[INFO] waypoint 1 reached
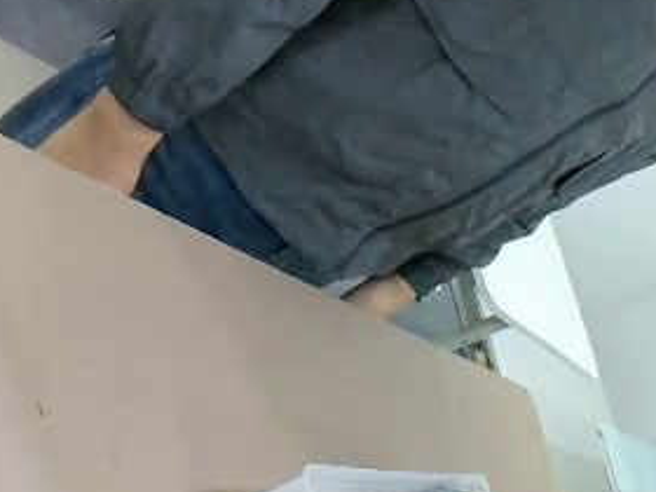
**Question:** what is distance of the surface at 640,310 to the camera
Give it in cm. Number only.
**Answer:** 367.6

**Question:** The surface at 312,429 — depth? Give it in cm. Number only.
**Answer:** 65.6

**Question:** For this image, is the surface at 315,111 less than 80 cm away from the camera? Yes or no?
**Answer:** yes

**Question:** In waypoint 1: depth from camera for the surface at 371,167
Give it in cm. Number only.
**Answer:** 67.6

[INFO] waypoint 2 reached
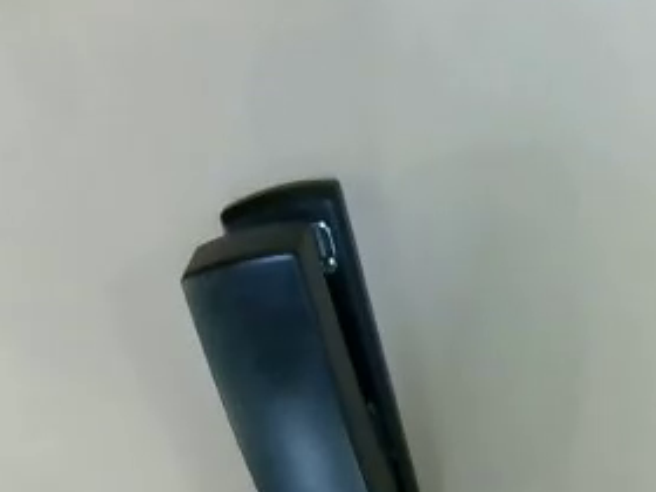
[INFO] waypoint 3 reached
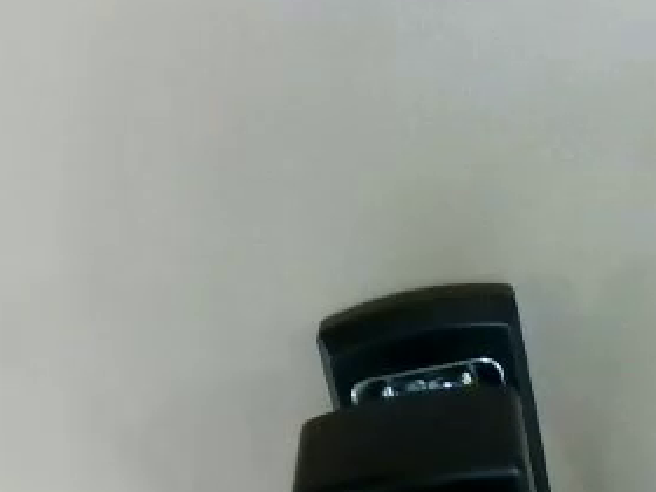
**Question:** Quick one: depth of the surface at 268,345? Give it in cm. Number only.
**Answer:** 14.4

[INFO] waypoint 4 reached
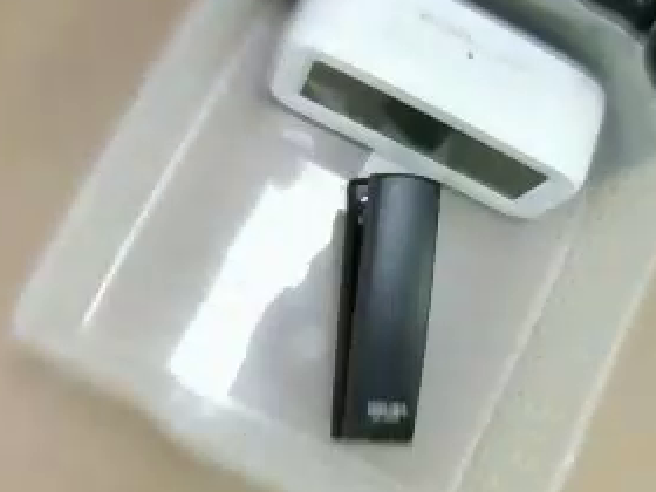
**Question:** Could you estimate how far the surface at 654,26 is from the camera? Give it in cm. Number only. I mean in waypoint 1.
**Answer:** 59.5

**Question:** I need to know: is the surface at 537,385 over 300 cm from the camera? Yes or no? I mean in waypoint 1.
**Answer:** no

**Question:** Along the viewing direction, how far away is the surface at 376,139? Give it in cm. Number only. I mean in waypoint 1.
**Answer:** 66.3

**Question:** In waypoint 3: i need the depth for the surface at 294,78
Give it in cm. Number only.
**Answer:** 13.7

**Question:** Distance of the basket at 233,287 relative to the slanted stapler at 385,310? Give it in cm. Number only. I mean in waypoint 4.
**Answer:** 7.1

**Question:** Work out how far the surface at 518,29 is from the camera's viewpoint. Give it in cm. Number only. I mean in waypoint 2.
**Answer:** 21.1

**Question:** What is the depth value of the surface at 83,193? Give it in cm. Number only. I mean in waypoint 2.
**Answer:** 23.8

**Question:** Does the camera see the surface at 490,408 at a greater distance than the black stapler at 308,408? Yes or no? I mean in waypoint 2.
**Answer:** yes

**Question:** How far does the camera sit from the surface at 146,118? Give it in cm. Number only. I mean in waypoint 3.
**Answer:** 14.1

